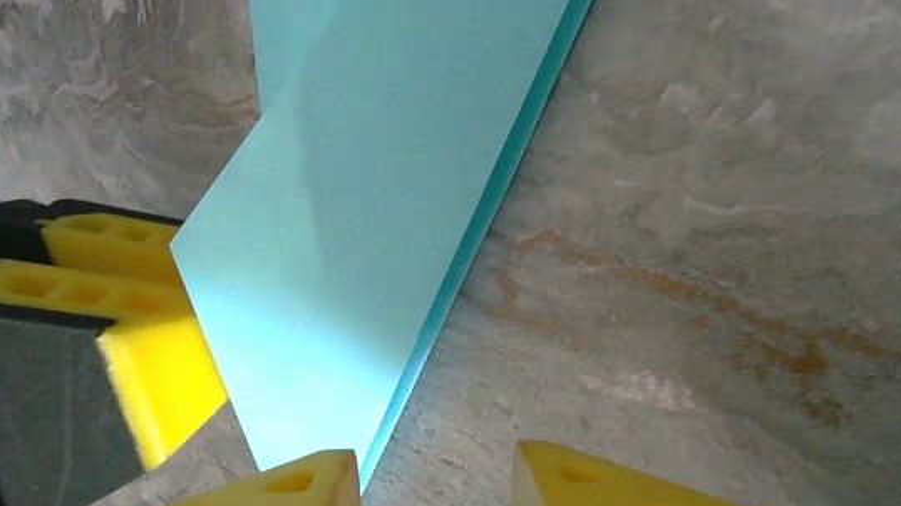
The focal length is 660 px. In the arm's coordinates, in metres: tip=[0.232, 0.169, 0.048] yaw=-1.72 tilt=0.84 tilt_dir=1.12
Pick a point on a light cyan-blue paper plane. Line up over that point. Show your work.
Light cyan-blue paper plane: pixel (417, 14)
Going straight down, the gripper lands at: (579, 394)
Gap right in the picture ≈ -0.023 m
Gap up in the picture ≈ 0.066 m
Picture right, in the arm's axes = (cos(yaw), sin(yaw)) = (cos(-1.72), sin(-1.72)) = (-0.149, -0.989)
Picture up, in the arm's axes = (-sin(yaw), cos(yaw)) = (0.989, -0.149)
Move = gap right × picture right + gap up × picture up = -0.023 × (-0.149, -0.989) + 0.066 × (0.989, -0.149) = (0.069, 0.013) m
New position = tip + move = (0.232, 0.169) + (0.069, 0.013) = (0.301, 0.182) m
Length of the move = √(0.069² + 0.013²) = 0.070 m
Already lined up (within 0.02 m)? 0.070 ≥ 0.02, so no
